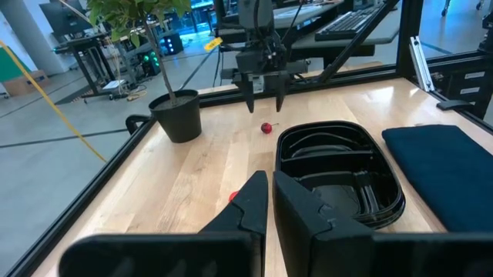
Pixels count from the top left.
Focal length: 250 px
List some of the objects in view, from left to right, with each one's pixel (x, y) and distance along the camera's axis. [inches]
- cardboard box: [21, 85]; 210.0 in
- computer monitor: [63, 21]; 154.2 in
- potted plant: [177, 112]; 21.8 in
- red object: [266, 128]; 22.3 in
- black keyboard: [347, 25]; 36.4 in
- dark blue cloth: [451, 171]; 13.8 in

